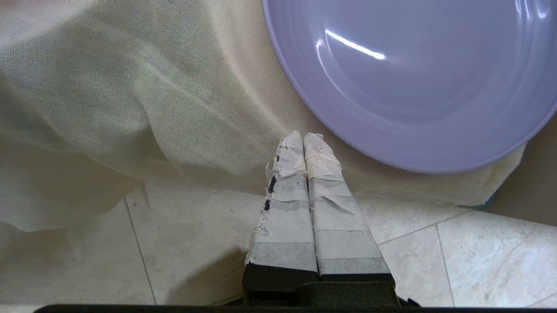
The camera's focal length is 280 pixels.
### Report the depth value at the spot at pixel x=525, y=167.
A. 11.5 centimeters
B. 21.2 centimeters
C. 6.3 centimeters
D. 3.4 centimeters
B. 21.2 centimeters

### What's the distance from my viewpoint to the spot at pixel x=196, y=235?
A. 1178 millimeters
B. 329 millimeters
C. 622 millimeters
C. 622 millimeters

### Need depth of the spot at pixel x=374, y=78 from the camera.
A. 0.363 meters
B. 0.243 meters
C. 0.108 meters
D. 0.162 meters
D. 0.162 meters

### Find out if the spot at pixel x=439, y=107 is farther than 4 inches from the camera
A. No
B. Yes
B. Yes

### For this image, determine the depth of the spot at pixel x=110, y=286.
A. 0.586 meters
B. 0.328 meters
A. 0.586 meters

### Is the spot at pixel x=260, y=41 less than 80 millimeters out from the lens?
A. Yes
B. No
B. No

